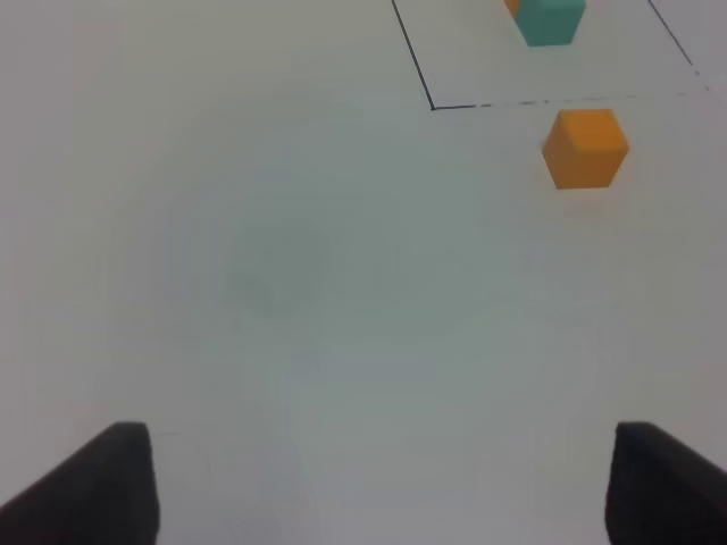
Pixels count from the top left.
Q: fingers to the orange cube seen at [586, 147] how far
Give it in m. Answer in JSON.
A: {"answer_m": 0.389}
